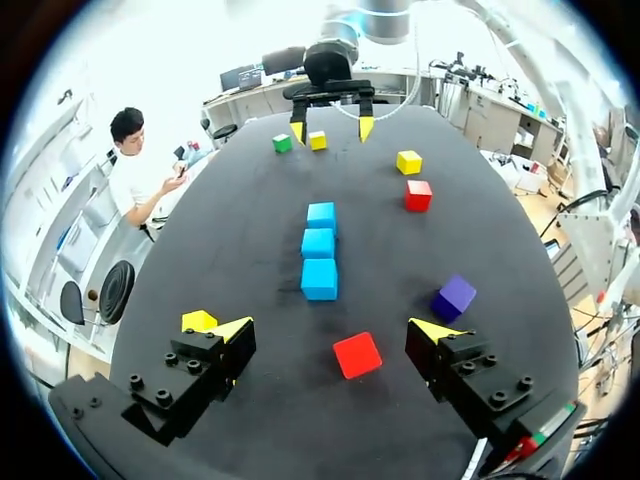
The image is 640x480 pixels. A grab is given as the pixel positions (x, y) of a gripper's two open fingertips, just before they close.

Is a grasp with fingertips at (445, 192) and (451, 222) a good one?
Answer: No

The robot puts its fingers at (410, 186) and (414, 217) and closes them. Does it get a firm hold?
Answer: Yes

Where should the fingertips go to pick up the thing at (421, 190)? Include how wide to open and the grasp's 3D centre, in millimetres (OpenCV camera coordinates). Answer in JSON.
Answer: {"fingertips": [[398, 199], [434, 202]], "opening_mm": 53, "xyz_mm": [120, -61, 270]}

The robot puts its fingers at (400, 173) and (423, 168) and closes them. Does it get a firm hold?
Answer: Yes

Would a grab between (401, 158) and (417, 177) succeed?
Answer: Yes

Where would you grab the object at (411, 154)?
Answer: [[390, 170], [428, 167]]

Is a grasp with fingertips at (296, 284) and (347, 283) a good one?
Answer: Yes

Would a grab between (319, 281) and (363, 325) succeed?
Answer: No

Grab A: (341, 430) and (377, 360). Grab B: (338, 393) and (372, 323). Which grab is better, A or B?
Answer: B

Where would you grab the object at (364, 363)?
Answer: [[328, 369], [385, 346]]

